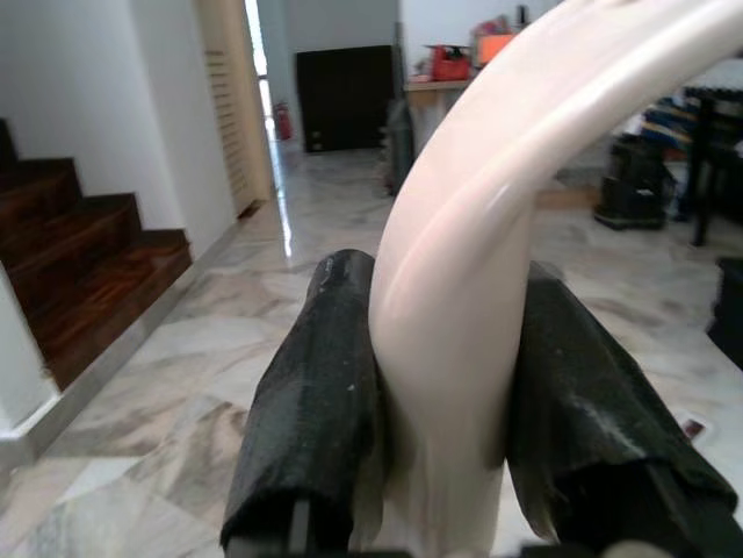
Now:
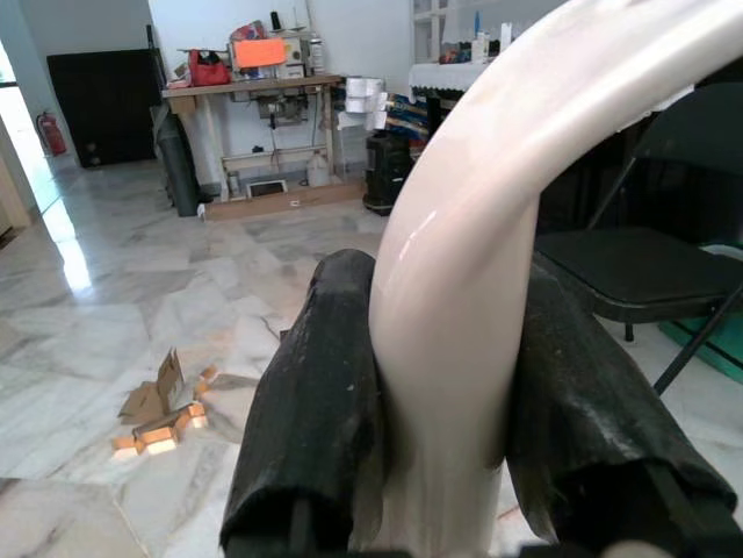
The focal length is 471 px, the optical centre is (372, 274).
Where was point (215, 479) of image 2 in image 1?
hidden
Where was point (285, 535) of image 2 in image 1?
on the gripper
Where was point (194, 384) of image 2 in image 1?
hidden
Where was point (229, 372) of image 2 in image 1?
hidden
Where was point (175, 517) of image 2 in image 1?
hidden
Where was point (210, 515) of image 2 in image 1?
hidden
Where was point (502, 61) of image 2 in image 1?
on the gripper
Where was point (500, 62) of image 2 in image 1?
on the gripper
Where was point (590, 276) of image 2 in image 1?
out of view
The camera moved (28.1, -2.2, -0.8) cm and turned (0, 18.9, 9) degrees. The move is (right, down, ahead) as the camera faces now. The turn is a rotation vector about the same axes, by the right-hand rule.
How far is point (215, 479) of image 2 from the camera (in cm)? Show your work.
In image 1: hidden, so can't triangulate
Depth by eye ≈ 103.9 cm
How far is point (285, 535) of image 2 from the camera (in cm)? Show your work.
In image 1: it moves with the camera, so can't triangulate
Depth by eye ≈ 7.3 cm
